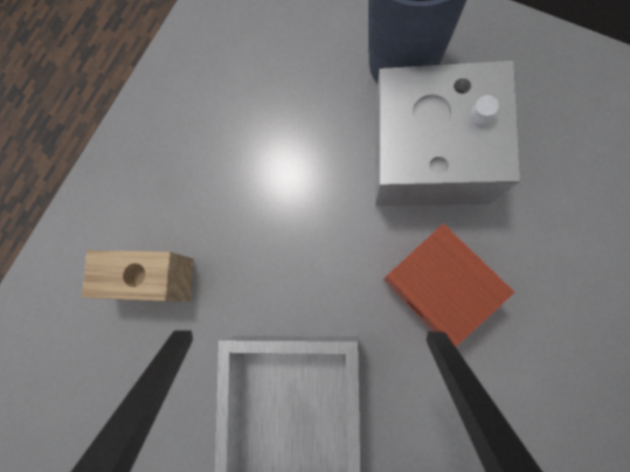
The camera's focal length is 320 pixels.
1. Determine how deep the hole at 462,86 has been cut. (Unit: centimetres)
1.1 centimeters
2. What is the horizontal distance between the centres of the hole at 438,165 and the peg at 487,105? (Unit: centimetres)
4.3 centimeters
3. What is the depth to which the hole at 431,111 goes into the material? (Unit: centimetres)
0.3 centimeters
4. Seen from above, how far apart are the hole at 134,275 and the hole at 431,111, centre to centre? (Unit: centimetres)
23.6 centimeters
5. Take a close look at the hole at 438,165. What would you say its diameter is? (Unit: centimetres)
1.2 centimeters
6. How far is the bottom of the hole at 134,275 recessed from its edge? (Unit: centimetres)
1.2 centimeters
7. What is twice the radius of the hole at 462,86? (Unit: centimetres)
1.1 centimeters
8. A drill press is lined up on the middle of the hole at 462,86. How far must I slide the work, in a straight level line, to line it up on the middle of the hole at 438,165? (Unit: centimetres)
5.6 centimeters
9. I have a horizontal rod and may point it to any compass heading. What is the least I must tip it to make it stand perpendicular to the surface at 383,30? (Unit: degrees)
2°
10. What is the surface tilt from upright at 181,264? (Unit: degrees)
0°
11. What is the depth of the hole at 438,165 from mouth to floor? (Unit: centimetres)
0.5 centimeters
